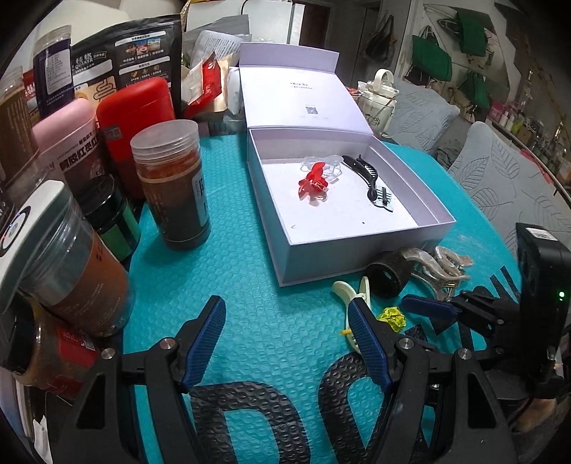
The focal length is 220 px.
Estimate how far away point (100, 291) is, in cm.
11.9
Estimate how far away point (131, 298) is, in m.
0.161
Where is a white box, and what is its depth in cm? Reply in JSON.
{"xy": [276, 132], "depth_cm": 29.9}
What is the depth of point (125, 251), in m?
0.188
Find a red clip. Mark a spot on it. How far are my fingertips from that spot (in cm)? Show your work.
Where the fingertips would meet: at (284, 298), depth ≈ 13.1 cm
Red clip: at (314, 184), depth ≈ 27.0 cm
Ahead = object depth − fingertip depth = 27.0 − 13.1 = 13.9 cm
Right of the fingertips ≈ 3.8 cm
Down from the fingertips ≈ -10.7 cm
Straight-line distance = √(ahead² + right² + down²) = √(13.9² + 3.8² + (-10.7)²) = 17.9 cm
